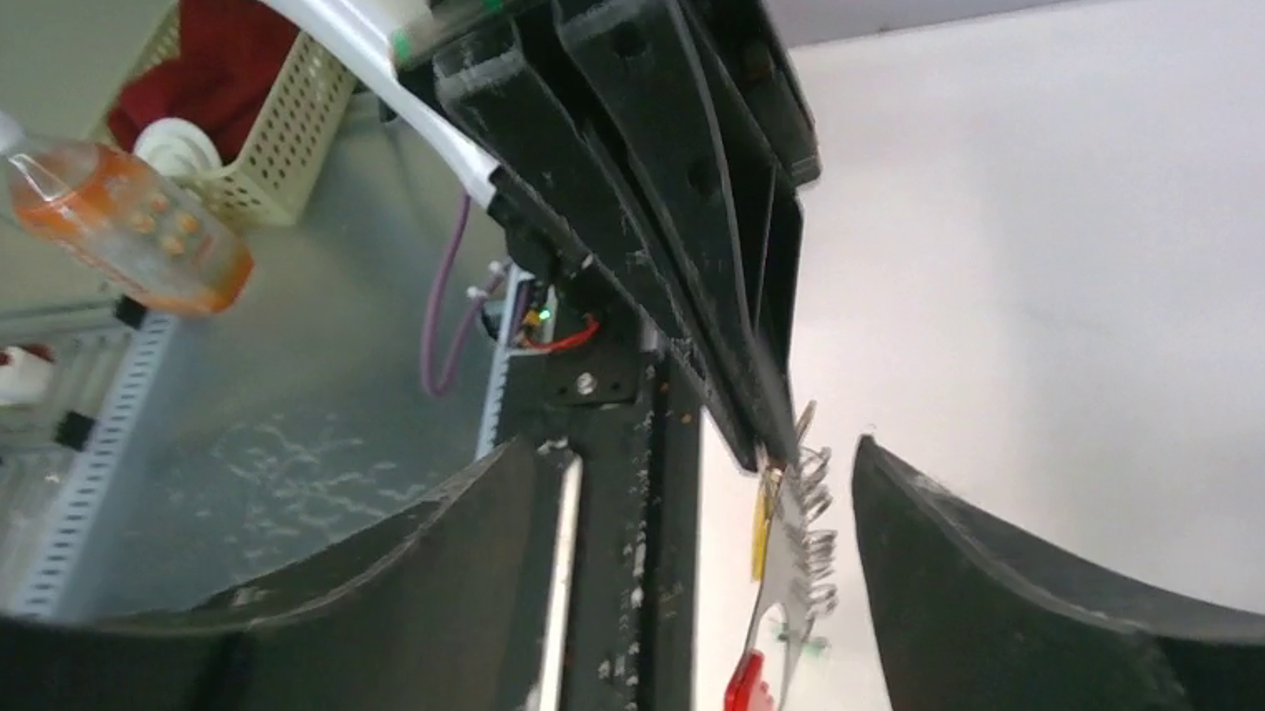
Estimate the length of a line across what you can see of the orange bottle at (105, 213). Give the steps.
Actual size: about 8.9 cm
Edge pixels: (78, 257), (139, 160)
Apparent size = sqrt((139 - 78)^2 + (257 - 160)^2) = 115 px
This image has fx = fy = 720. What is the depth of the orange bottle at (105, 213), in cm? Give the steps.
Depth = focal length * actual size / apparent size = 720 * 8.9 / 115 = 55.7 cm
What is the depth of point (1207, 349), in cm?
44.0
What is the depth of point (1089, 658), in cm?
6.1
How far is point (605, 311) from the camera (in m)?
0.536
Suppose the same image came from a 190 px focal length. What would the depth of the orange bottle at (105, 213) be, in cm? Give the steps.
Depth = focal length * actual size / apparent size = 190 * 8.9 / 115 = 14.7 cm
